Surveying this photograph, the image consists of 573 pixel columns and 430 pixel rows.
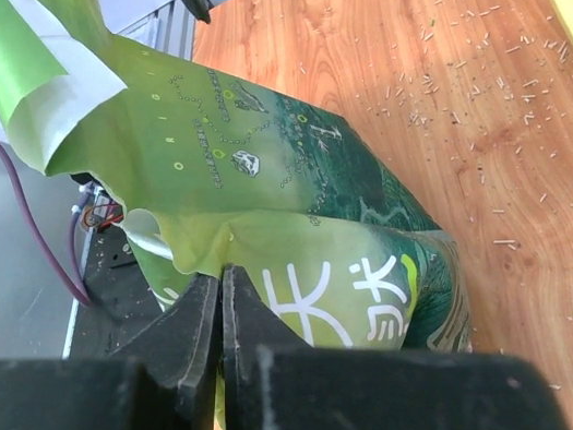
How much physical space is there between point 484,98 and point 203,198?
0.863 ft

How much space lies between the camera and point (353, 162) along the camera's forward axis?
25.8cm

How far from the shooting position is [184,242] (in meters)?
0.157

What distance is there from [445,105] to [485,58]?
0.046 metres

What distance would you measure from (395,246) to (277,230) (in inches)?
1.74

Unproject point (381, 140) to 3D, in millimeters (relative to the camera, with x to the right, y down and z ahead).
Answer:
(74, -60, 389)

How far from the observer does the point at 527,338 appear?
0.283 metres

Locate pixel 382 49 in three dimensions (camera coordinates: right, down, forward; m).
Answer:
(0.083, -0.146, 0.432)

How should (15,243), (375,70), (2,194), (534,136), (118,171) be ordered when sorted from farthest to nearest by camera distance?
(2,194)
(15,243)
(375,70)
(534,136)
(118,171)

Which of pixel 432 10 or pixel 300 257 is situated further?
pixel 432 10

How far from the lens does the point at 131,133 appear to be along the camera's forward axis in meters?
0.181

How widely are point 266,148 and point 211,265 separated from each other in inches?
3.38

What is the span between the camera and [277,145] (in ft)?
0.750

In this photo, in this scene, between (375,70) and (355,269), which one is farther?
(375,70)

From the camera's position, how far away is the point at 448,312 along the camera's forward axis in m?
0.210

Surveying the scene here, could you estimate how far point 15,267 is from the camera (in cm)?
55.6

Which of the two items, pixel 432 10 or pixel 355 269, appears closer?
pixel 355 269

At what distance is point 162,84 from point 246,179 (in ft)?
0.195

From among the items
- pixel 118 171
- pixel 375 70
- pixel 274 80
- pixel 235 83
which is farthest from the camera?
pixel 274 80

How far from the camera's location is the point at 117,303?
1.444 ft

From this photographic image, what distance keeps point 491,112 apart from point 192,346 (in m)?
0.330

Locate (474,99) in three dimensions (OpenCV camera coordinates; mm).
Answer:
(136, -84, 367)

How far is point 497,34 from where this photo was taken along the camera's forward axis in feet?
1.257
